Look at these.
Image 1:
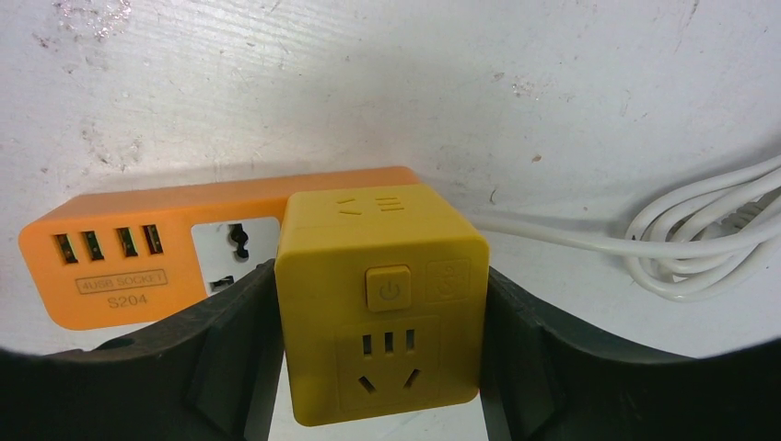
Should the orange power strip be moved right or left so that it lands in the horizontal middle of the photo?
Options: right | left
right
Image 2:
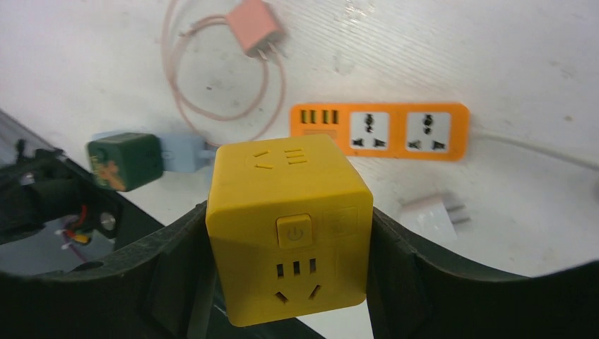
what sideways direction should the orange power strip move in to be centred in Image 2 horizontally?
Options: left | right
left
